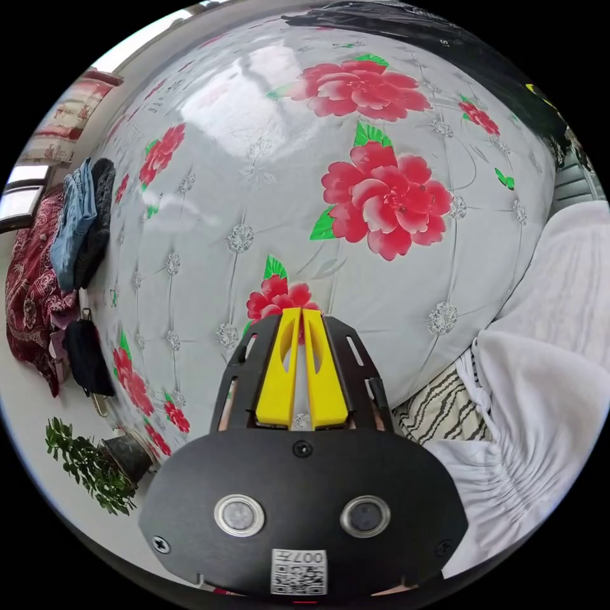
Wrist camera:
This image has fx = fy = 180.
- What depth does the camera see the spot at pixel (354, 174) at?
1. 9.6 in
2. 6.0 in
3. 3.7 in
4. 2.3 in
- 3.
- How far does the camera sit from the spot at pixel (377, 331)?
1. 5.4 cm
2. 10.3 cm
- 2.
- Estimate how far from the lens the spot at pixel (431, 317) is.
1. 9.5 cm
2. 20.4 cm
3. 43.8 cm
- 1.
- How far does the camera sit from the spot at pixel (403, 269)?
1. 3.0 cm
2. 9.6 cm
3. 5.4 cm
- 2.
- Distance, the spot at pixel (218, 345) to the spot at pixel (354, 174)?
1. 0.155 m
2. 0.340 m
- 1.
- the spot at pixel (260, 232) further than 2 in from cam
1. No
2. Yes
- 2.
